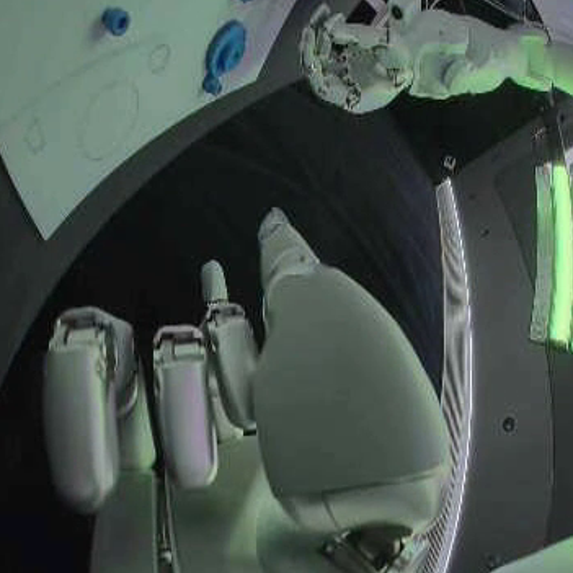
(1) Need depth of pixel (217, 61) from the camera.
Solution: 0.201 meters
(2) Distance of pixel (115, 164) from the lens?
Solution: 0.175 meters
(3) Work out how far pixel (110, 155) is from the camera's viewpoint.
Solution: 0.160 meters
(4) How far do you reckon pixel (167, 116) is from pixel (217, 61)?
Solution: 0.079 meters
(5) Give the range difference of pixel (144, 151) relative to pixel (119, 131).
Solution: 0.070 meters
(6) Which one is farther, camera-wise: pixel (136, 178) or pixel (167, 116)?
Solution: Pixel (136, 178)
